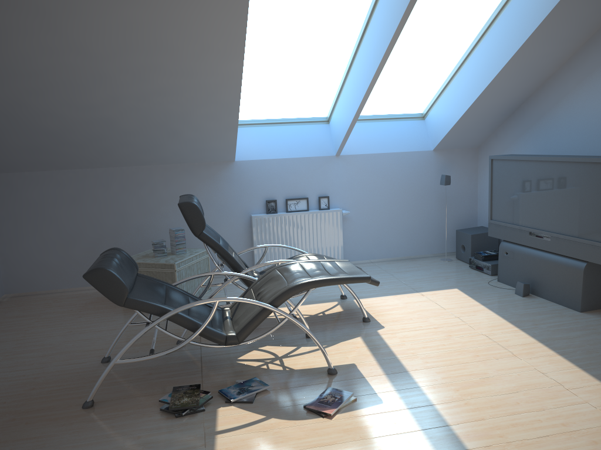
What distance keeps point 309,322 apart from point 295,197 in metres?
2.31

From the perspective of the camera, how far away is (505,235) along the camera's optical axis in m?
5.90

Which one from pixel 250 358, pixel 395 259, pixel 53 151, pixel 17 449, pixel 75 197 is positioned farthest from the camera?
pixel 395 259

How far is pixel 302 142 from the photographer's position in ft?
22.6

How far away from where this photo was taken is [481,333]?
177 inches

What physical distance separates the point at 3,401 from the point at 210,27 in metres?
3.23

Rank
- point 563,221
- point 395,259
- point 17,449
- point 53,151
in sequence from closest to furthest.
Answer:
point 17,449
point 563,221
point 53,151
point 395,259

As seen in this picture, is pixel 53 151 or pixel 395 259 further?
pixel 395 259

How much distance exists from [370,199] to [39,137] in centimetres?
407

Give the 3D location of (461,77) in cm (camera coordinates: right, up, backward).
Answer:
(194, 178, -628)

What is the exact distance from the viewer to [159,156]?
624 cm

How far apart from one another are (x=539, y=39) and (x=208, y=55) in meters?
3.17

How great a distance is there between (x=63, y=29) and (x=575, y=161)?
4.57 meters

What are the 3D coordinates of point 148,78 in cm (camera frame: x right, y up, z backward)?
(-140, 135, -480)

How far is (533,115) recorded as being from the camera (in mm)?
6063

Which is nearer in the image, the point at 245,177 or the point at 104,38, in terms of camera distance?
the point at 104,38

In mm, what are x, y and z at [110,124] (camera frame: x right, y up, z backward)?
(-1984, 1052, -5438)

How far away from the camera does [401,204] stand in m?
7.19

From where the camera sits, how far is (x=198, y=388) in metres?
3.60

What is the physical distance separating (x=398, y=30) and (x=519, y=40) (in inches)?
54.7

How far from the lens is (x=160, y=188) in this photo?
21.4ft

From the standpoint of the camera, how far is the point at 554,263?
5175 millimetres

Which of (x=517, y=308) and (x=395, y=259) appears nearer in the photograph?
(x=517, y=308)
